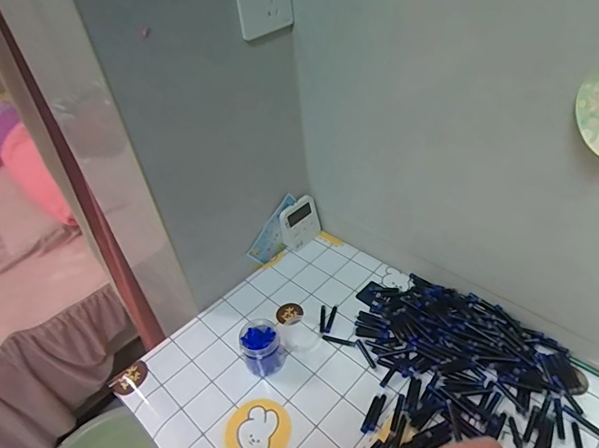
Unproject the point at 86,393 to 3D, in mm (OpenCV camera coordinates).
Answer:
(-565, 450, 1106)

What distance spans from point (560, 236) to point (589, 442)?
226 mm

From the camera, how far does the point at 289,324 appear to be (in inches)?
23.91

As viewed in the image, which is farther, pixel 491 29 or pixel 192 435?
pixel 192 435

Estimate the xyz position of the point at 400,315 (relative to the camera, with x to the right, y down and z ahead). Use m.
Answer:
(0.143, 0.129, 0.590)

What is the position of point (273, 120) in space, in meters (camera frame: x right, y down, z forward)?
(-0.040, -0.159, 0.637)

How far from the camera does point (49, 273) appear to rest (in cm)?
105.9

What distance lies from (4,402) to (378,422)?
91.8 cm

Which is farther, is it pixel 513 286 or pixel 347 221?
pixel 347 221

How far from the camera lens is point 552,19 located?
362mm

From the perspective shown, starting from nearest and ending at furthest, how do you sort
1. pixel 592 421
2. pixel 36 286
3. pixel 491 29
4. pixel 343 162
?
pixel 491 29 < pixel 592 421 < pixel 343 162 < pixel 36 286

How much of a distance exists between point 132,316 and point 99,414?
1.028ft

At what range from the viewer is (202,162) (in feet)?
1.896

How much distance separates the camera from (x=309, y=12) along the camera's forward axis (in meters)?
0.553

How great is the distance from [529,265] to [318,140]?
0.355 meters

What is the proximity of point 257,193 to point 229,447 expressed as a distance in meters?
0.372

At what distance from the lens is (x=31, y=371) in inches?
38.39

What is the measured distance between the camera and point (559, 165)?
1.366 feet

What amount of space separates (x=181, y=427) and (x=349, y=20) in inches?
21.25

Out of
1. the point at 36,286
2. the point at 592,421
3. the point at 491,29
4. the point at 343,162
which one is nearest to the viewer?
the point at 491,29

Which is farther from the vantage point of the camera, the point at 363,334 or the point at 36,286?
the point at 36,286

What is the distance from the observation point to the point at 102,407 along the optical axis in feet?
3.809

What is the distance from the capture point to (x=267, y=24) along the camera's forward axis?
0.547 m
